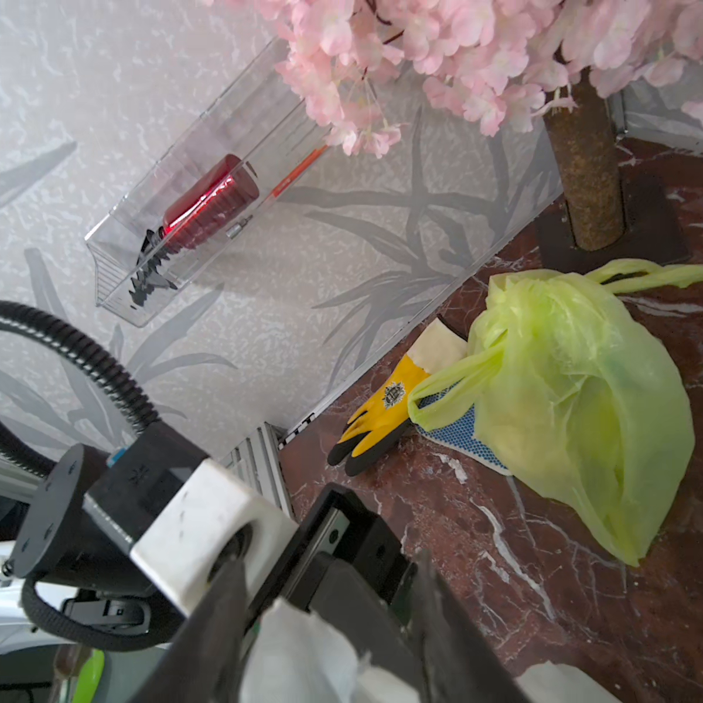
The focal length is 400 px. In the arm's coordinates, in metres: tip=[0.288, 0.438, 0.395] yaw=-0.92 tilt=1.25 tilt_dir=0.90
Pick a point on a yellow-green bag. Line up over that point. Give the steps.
Yellow-green bag: pixel (566, 376)
Going straight down, the gripper lands at: (596, 678)
Error right in the picture ≈ 0.068 m, after correcting for the viewing angle (in raw pixels, the point is left of the landing spot)
Error up in the picture ≈ 0.178 m
Picture right, in the arm's axes = (cos(yaw), sin(yaw)) = (cos(-0.92), sin(-0.92)) = (0.606, -0.796)
Picture up, in the arm's axes = (-sin(yaw), cos(yaw)) = (0.796, 0.606)
Move = error right · picture right + error up · picture up = 0.068 · (0.606, -0.796) + 0.178 · (0.796, 0.606) = (0.183, 0.054) m
New position = tip + move = (0.288, 0.438) + (0.183, 0.054) = (0.471, 0.492) m
Distance to move = √(0.183² + 0.054²) = 0.191 m
Lined up to begin with (within 0.02 m)? 0.191 ≥ 0.02, so no
